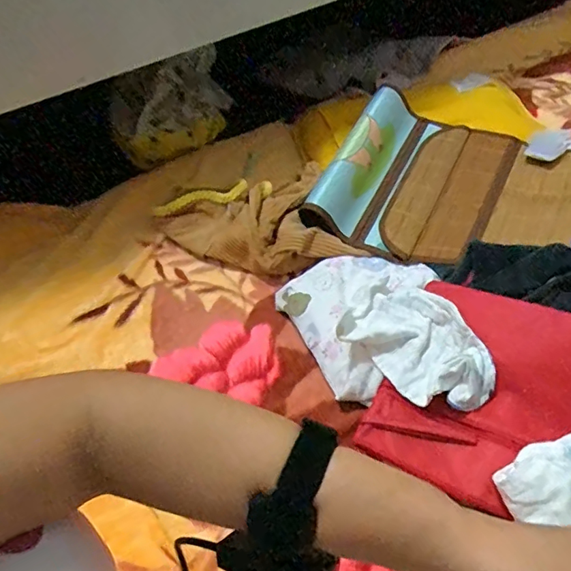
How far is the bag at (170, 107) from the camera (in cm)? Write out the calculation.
Edges: (114, 139), (231, 97)
Actual span ≈ 23.8 cm
Span in pixels = √((231 - 114)² + (139 - 97)²) = 124 px
Focal length ≈ 500 px
Distance from the camera = focal length × actual span / span in pixels = 500 × 23.8 / 124 = 96.0 cm
